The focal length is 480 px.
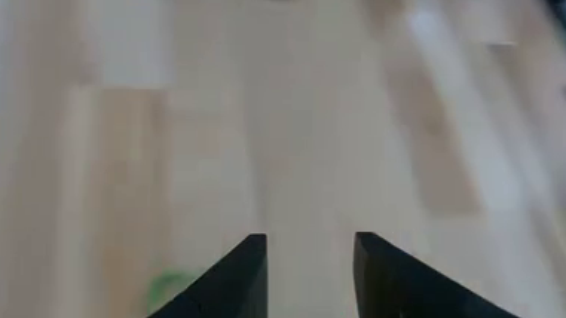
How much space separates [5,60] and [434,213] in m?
0.238

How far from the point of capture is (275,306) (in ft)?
0.701

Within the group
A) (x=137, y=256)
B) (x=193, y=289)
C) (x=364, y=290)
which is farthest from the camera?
(x=137, y=256)

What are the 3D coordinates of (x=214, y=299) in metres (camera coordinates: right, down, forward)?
(-0.010, 0.021, 0.071)

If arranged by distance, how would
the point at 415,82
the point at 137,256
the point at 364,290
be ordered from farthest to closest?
the point at 415,82, the point at 137,256, the point at 364,290

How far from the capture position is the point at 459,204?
0.277 metres

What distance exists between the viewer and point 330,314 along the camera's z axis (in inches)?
8.66

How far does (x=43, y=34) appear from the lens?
0.250 meters

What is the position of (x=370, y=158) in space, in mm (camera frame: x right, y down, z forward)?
(50, 0, 275)

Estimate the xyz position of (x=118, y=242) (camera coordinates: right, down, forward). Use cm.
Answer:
(-7.2, 3.7, 20.7)

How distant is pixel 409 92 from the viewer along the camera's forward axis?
313 mm

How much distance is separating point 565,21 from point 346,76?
242 millimetres

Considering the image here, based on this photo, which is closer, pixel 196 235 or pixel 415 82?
pixel 196 235

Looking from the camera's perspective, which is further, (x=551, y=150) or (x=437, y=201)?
(x=551, y=150)

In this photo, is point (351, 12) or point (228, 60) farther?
point (351, 12)

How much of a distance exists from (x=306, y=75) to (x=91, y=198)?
5.71 inches

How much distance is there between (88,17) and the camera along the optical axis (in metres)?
0.264

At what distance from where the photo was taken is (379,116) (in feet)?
0.964

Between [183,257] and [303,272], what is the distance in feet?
0.186

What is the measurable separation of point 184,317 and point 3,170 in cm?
17.9

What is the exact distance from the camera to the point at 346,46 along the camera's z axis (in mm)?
317

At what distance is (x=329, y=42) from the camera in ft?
1.030

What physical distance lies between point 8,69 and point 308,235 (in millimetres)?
169
